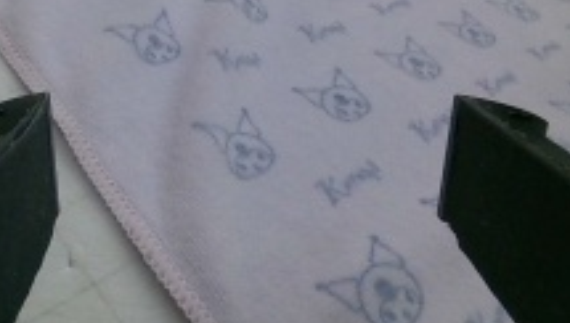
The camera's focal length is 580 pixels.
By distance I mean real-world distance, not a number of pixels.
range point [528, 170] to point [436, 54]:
8 inches
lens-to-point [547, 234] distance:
3 inches
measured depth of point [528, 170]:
3 inches
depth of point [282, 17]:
10 inches
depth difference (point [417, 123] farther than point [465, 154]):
5 inches
